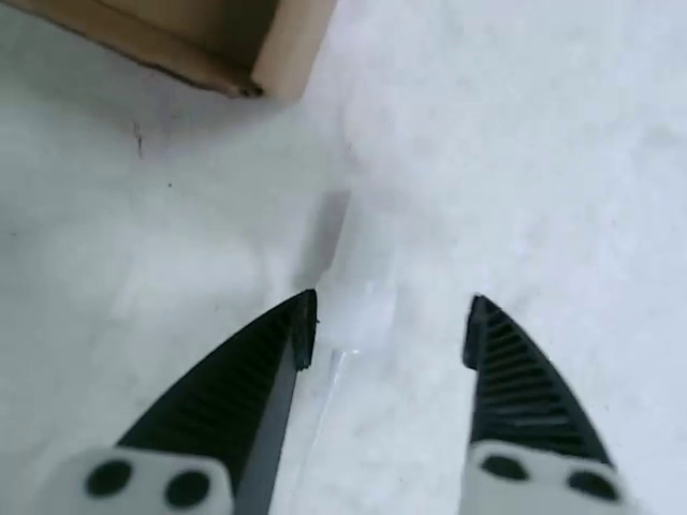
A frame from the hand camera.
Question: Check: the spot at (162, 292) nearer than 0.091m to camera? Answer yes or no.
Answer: no

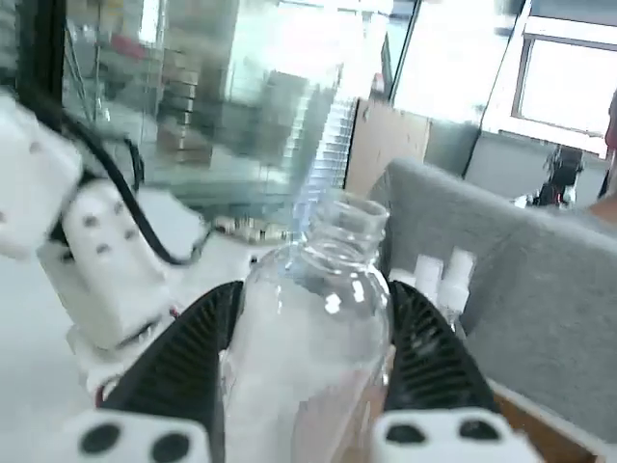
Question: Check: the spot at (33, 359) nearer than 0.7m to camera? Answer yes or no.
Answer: yes

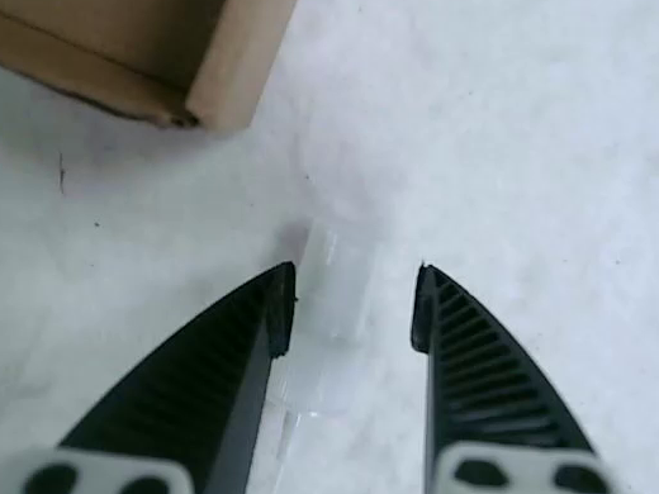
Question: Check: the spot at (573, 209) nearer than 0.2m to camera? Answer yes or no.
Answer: yes

